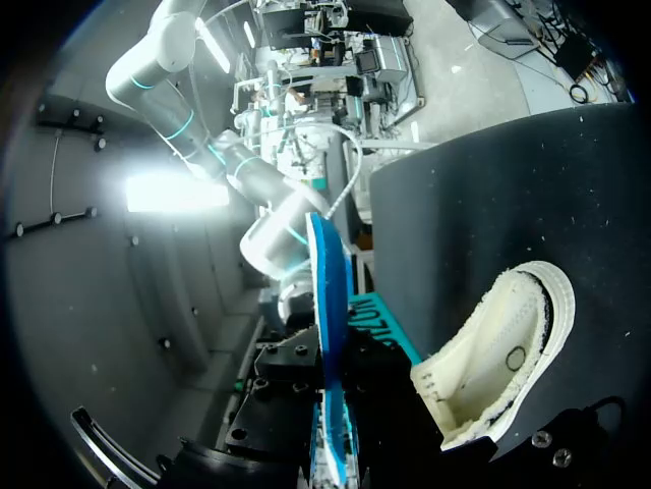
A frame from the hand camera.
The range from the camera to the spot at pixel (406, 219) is 39 cm.
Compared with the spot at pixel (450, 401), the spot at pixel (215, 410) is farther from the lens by 235 cm.
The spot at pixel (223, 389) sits 298 cm from the camera.
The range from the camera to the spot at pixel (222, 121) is 396 cm.
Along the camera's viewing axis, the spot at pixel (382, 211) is 53 cm out.
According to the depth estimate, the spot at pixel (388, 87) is 158 cm from the camera.
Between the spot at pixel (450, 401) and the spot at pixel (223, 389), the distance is 426 cm.
